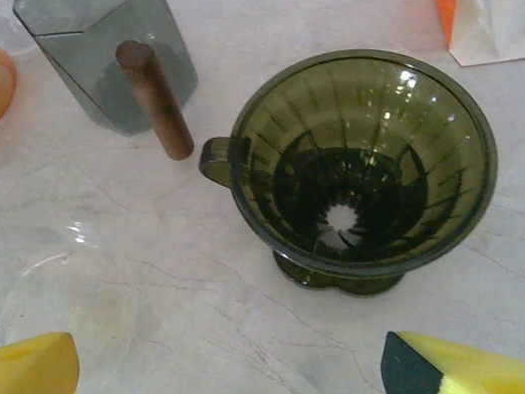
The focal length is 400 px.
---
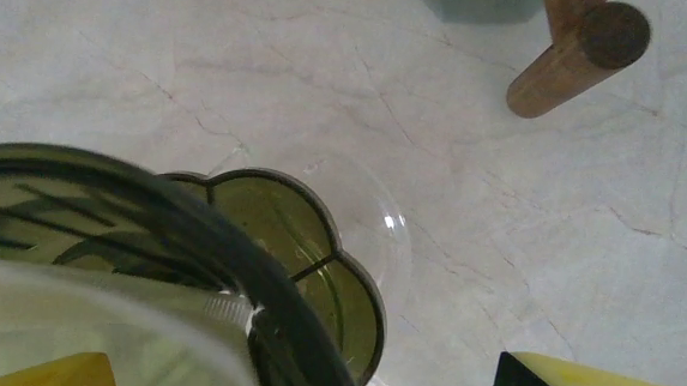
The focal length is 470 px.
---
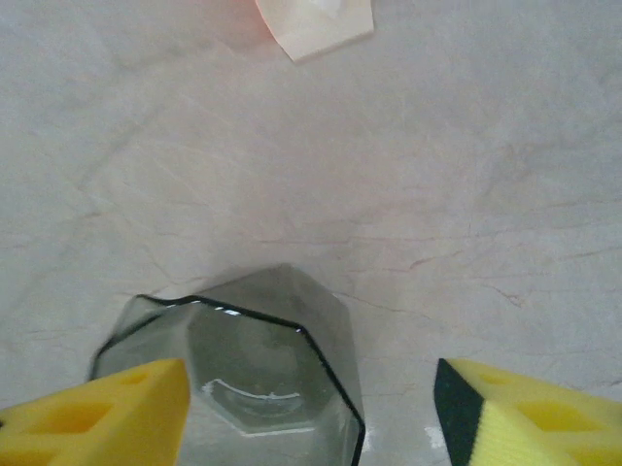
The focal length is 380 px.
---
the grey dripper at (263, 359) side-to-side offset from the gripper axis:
left: 24 mm
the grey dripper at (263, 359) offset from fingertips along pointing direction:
83 mm
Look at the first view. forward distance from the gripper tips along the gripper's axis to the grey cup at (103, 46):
167 mm
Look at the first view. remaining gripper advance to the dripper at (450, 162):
91 mm
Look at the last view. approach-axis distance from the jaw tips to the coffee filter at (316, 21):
159 mm
